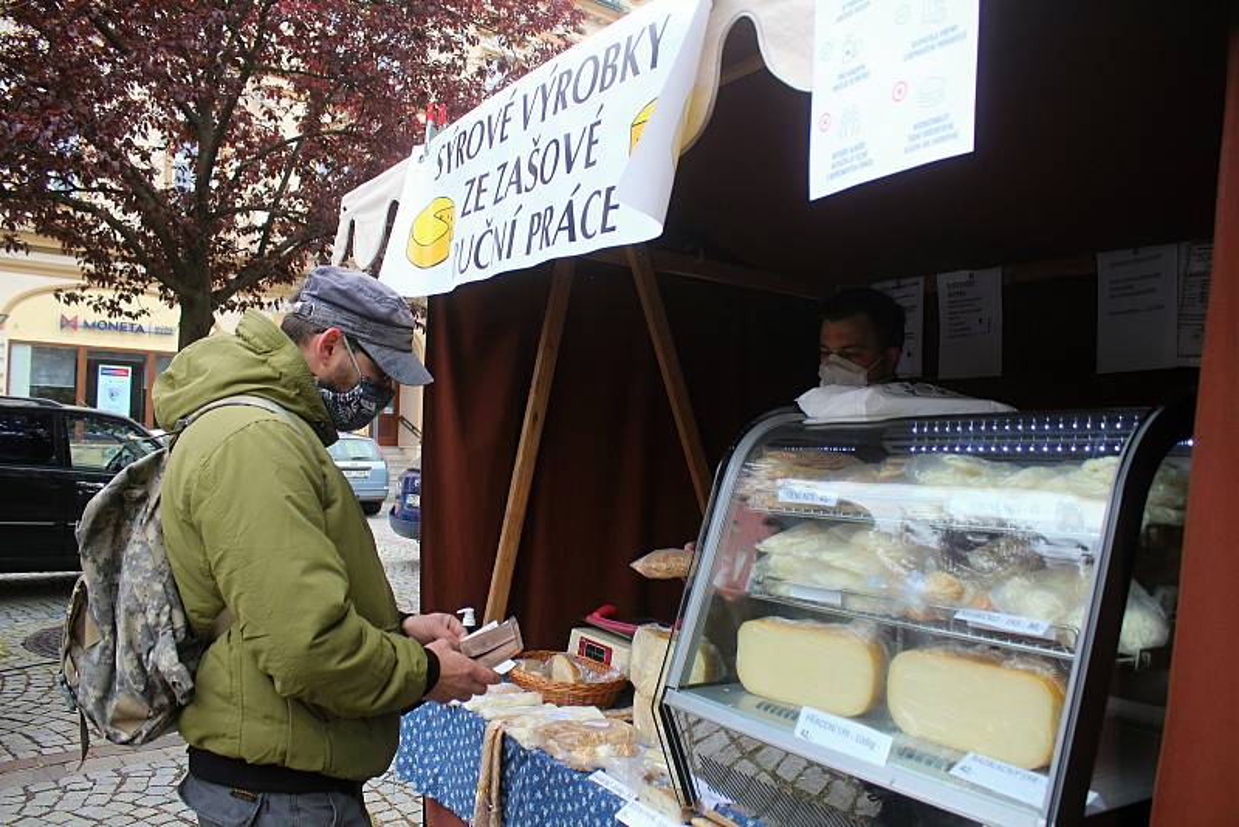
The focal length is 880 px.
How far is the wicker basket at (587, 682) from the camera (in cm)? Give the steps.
Endpoints: (512, 669), (622, 692)
Real span: about 37.7 cm
Apparent span = sqrt((622 - 512)^2 + (692 - 669)^2) = 112 px
Distance = focal length * real span / apparent span = 880 * 37.7 / 112 = 296.2 cm
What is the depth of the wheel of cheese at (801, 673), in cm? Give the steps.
Endpoints: (735, 659), (884, 674)
Real span: about 34.1 cm
Apparent span = sqrt((884 - 735)^2 + (674 - 659)^2) = 150 px
Distance = focal length * real span / apparent span = 880 * 34.1 / 150 = 200.1 cm
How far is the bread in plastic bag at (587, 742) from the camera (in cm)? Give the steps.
Endpoints: (539, 746), (637, 745)
Real span: about 27.9 cm
Apparent span = sqrt((637 - 539)^2 + (746 - 745)^2) = 98 px
Distance = focal length * real span / apparent span = 880 * 27.9 / 98 = 250.5 cm
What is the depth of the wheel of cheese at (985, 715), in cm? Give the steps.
Endpoints: (886, 681), (1059, 726)
Real span: about 34.2 cm
Apparent span = sqrt((1059 - 886)^2 + (726 - 681)^2) = 179 px
Distance = focal length * real span / apparent span = 880 * 34.2 / 179 = 168.1 cm
